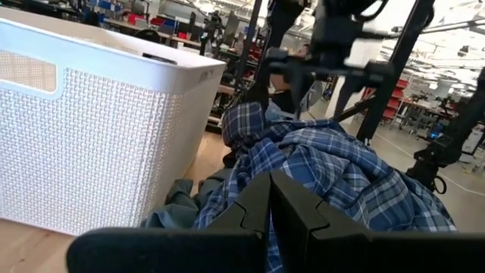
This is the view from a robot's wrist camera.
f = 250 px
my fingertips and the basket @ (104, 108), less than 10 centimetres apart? nope
